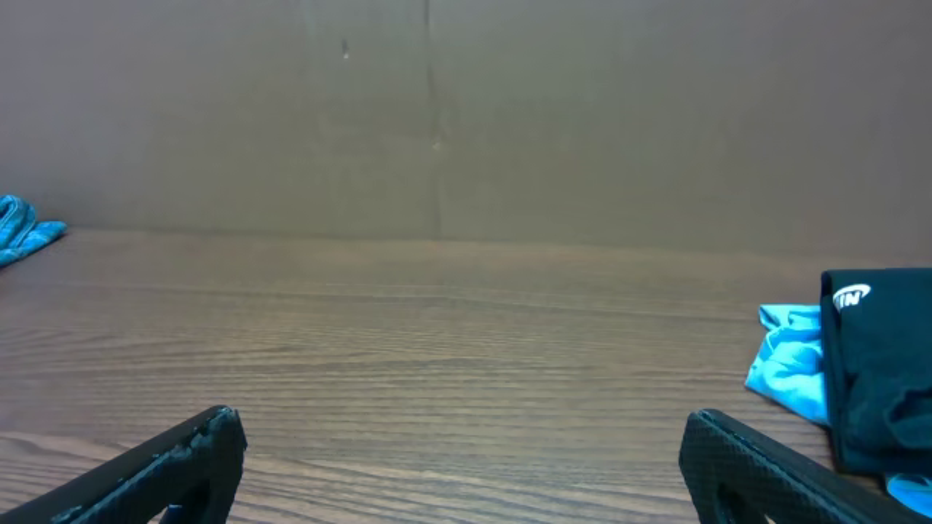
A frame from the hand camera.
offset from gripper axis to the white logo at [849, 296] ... 29.0 centimetres to the right; 9.9 centimetres down
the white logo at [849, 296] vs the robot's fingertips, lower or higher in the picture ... higher
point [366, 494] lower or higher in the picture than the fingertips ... lower
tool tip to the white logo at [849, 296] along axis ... 23.9 centimetres
